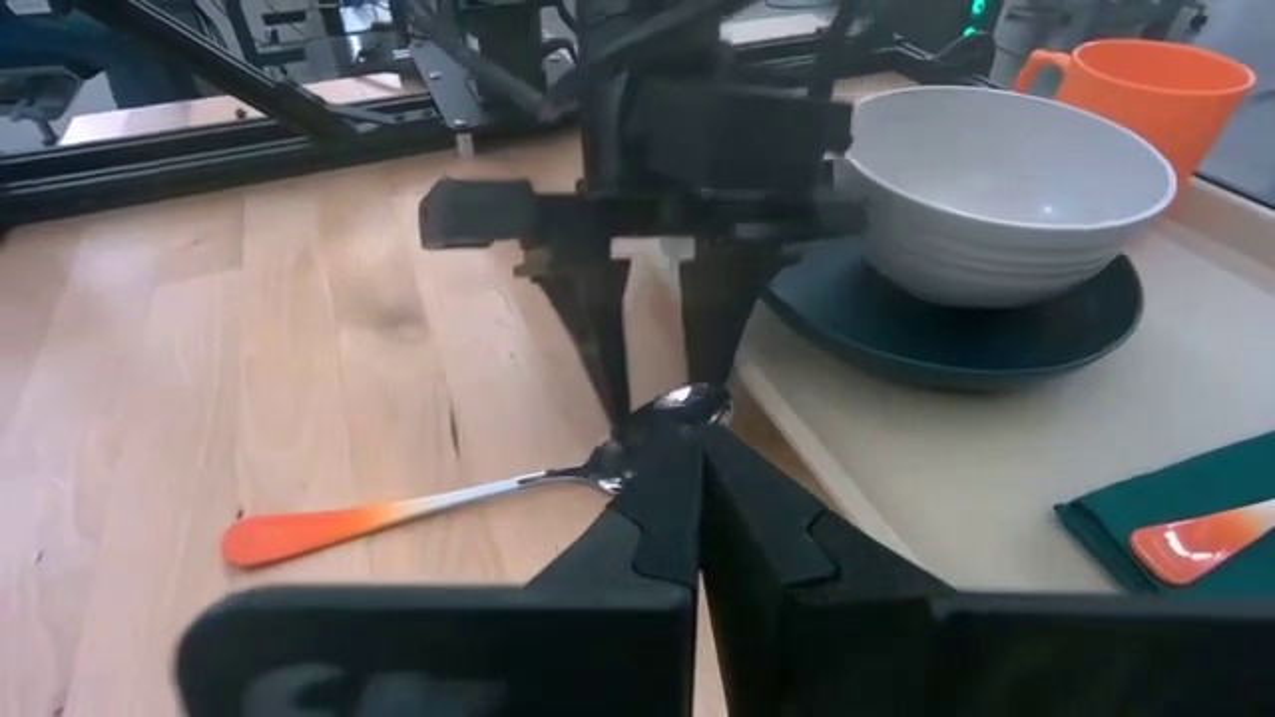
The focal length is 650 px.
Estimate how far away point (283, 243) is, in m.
0.397
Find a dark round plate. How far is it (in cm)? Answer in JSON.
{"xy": [957, 327], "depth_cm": 31.6}
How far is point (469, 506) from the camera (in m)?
0.260
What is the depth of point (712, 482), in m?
0.085
